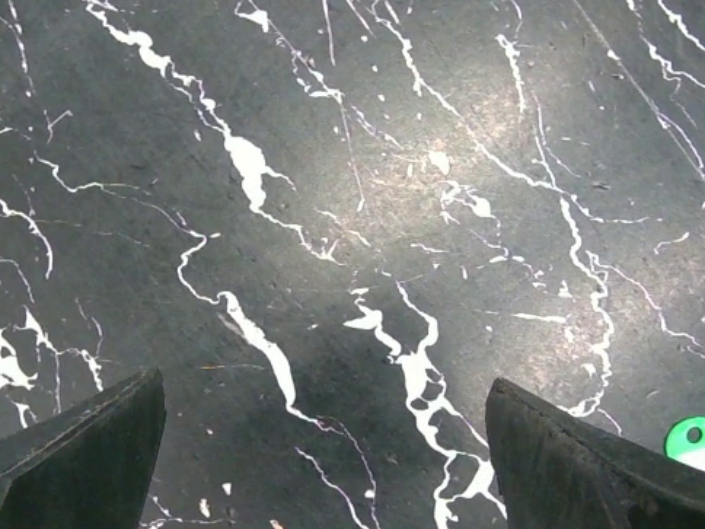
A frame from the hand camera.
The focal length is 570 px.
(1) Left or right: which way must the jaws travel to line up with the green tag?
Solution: Right, as far as I can tell.
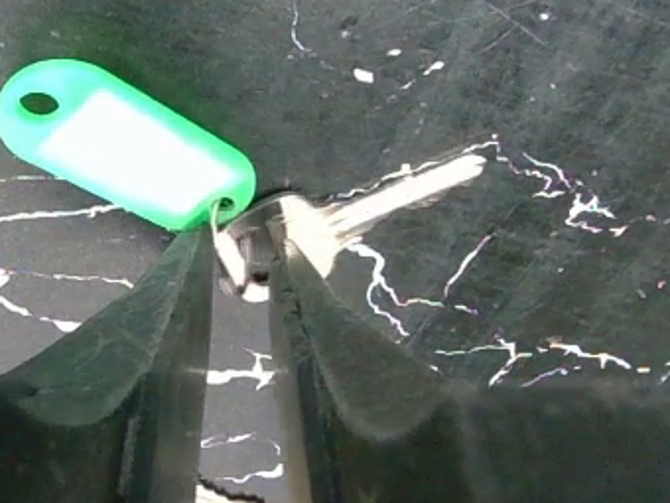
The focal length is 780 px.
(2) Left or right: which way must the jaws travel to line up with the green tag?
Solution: Left, as far as I can tell.
